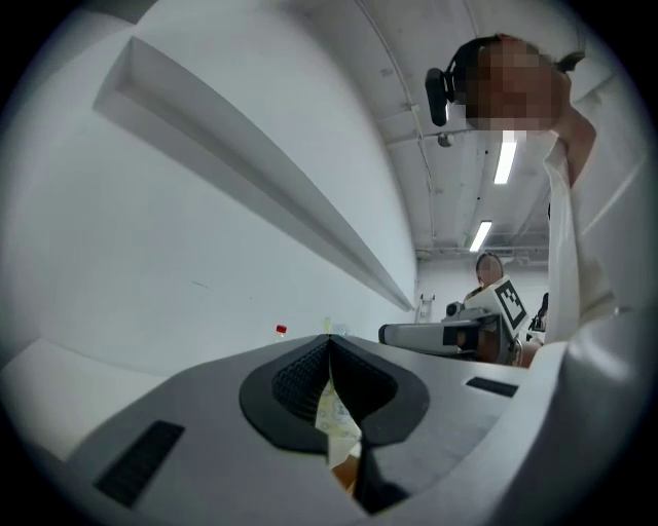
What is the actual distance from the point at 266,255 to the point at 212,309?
25.9 centimetres

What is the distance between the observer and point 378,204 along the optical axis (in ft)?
3.850

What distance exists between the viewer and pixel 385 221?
4.275 feet

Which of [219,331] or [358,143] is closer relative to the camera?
[219,331]

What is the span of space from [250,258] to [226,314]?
0.652 feet

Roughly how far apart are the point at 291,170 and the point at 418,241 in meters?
4.040

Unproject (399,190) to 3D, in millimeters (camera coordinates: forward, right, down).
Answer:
(2147, 1086, -1098)

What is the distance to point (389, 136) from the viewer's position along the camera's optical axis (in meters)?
1.553

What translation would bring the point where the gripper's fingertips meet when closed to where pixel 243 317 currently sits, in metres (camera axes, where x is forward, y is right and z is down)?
(0.356, -0.292, 0.134)

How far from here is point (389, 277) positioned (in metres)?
1.483

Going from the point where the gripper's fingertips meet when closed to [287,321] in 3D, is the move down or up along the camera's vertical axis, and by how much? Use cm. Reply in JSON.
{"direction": "down", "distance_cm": 19.6}

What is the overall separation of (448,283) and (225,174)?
518.4cm

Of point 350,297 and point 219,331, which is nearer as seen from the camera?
point 219,331

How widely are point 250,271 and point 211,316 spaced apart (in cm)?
18.9

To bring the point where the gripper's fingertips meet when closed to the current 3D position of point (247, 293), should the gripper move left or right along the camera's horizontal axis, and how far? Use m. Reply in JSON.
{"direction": "left", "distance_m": 0.280}

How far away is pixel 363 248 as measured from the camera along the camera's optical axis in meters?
0.958

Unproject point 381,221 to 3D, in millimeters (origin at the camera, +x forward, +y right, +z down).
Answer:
(1222, 439, -335)

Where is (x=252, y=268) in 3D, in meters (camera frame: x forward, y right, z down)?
(0.501, -0.260, 0.023)

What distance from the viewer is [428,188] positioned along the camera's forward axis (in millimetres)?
2100

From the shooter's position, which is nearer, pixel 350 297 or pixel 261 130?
pixel 261 130

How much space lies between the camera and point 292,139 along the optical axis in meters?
0.428

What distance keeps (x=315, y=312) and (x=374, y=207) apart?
0.838 meters

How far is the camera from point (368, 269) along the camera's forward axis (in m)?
1.321

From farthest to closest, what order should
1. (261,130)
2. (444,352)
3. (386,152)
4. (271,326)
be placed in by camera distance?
(386,152) → (271,326) → (261,130) → (444,352)

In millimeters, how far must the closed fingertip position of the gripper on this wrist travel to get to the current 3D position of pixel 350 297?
997

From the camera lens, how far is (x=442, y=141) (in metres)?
1.195

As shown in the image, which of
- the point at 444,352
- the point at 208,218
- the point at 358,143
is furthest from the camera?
the point at 358,143
